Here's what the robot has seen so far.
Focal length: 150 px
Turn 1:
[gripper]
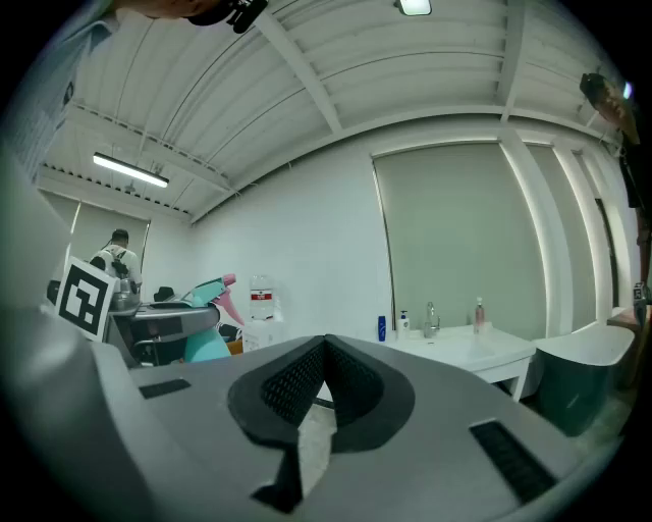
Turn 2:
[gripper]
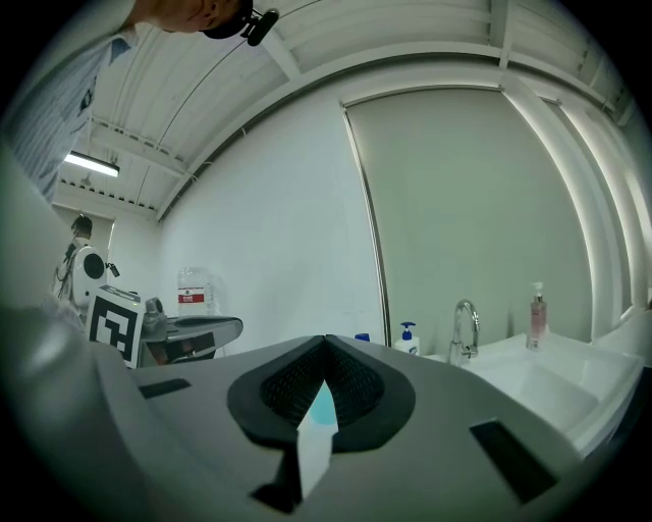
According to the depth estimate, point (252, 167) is 1.06 m from the camera.
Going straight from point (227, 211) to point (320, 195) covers 0.86 m.
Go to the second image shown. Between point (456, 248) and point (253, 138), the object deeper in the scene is point (253, 138).
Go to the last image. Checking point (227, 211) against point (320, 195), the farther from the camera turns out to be point (227, 211).
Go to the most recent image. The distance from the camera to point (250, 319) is 0.84 m.
